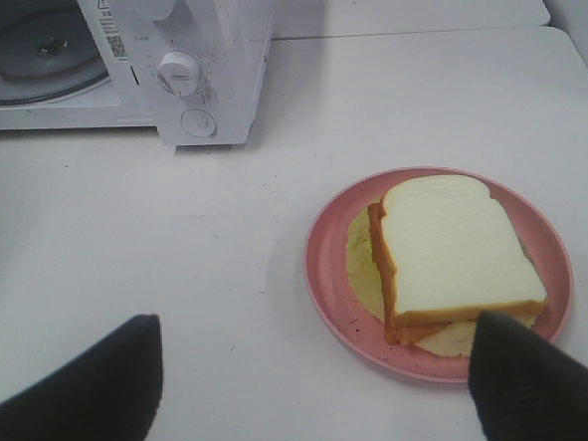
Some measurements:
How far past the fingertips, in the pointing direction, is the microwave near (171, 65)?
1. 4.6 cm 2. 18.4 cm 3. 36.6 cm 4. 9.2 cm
3
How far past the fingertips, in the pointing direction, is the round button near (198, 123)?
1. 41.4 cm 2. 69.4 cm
1
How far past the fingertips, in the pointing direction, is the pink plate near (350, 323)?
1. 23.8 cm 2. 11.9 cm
1
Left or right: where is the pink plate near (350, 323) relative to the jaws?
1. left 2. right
2
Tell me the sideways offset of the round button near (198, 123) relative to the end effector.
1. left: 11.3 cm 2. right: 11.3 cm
1
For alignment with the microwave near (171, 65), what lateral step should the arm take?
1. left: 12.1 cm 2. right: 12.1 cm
1
